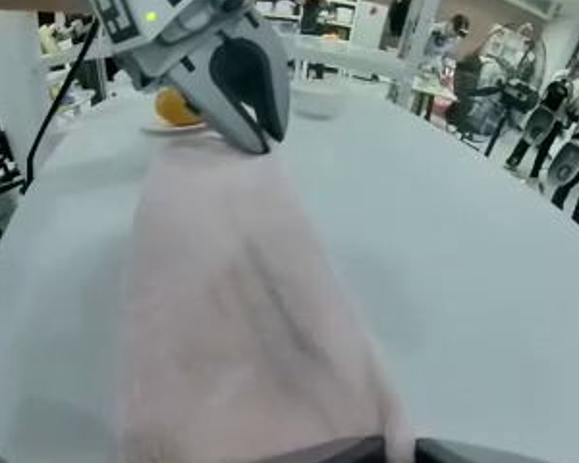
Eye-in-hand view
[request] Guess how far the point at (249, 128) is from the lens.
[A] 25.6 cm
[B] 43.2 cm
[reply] A
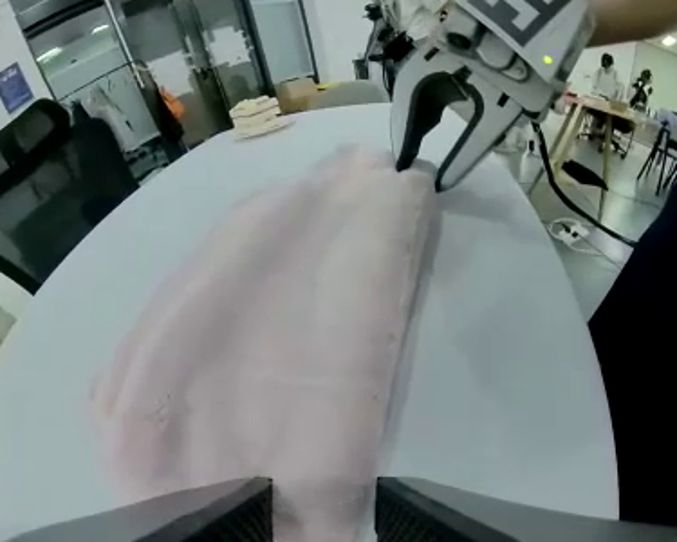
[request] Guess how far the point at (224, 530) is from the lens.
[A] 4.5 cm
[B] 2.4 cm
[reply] A
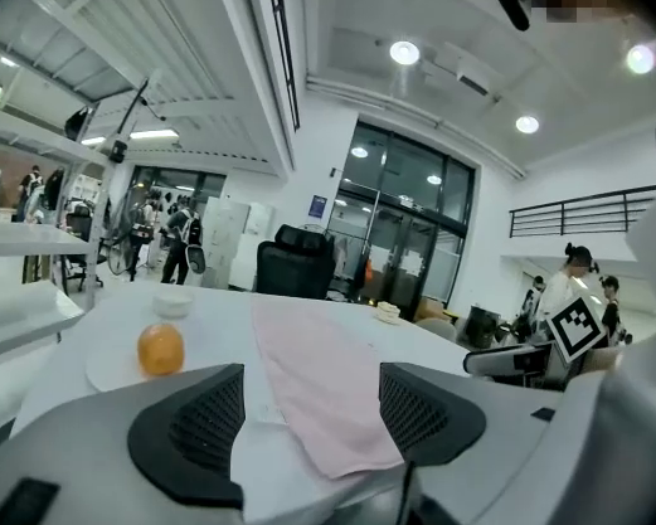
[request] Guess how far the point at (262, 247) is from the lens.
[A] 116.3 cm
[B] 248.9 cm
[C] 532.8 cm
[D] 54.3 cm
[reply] A
